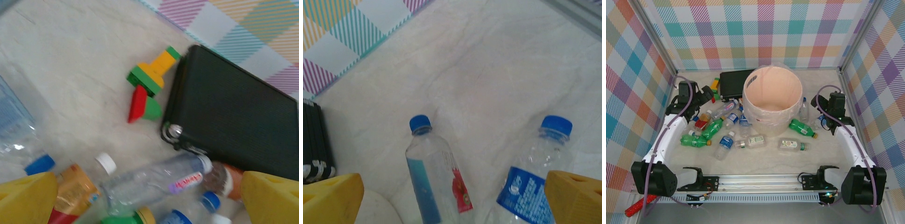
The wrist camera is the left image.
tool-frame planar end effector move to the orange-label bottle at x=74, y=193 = 8.6 cm left / 11.0 cm down
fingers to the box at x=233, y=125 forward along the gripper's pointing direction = 21.5 cm
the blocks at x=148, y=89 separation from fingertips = 25.0 cm
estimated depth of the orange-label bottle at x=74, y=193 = 21.7 cm
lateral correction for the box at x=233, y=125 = Right
